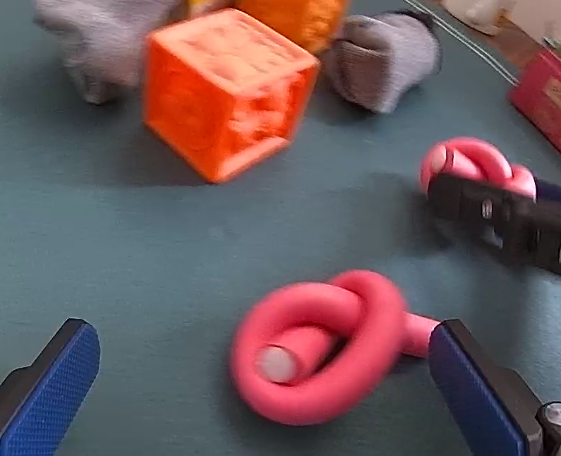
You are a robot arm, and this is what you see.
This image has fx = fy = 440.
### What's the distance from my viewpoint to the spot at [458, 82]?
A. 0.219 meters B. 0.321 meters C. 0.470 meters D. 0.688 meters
B

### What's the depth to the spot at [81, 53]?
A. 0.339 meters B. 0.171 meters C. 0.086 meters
B

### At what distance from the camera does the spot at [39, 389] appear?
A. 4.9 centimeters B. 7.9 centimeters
B

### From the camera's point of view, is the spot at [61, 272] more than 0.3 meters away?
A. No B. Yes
A

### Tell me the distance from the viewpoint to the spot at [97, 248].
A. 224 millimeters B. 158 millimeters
B

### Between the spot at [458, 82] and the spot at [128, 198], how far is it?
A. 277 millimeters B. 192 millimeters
A

